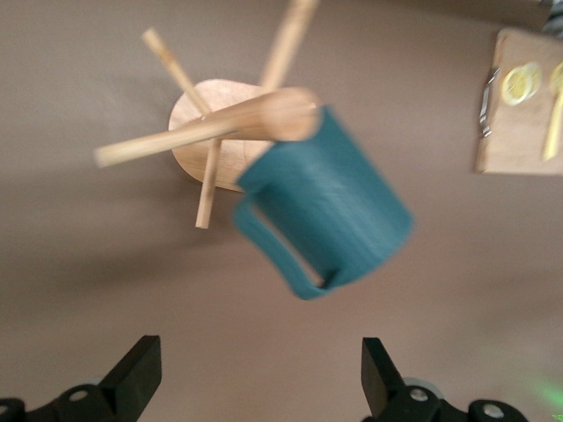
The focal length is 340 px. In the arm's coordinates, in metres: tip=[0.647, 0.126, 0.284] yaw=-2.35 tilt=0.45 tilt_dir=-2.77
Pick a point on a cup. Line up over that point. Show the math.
Cup: at (318, 208)
Spot straight below the gripper: (179, 209)
Gap right in the picture ≈ 0.046 m
Gap up in the picture ≈ 0.056 m
Picture right, in the arm's axes = (cos(yaw), sin(yaw)) = (cos(-2.35), sin(-2.35)) = (-0.703, -0.711)
Picture up, in the arm's axes = (-sin(yaw), cos(yaw)) = (0.711, -0.703)
Move = gap right × picture right + gap up × picture up = 0.046 × (-0.703, -0.711) + 0.056 × (0.711, -0.703) = (0.007, -0.072) m
Target = tip + move = (0.647, 0.126) + (0.007, -0.072) = (0.654, 0.054) m
Length of the move = √(0.007² + (-0.072)²) = 0.072 m
Already lined up (within 0.02 m)? 0.072 ≥ 0.02, so no
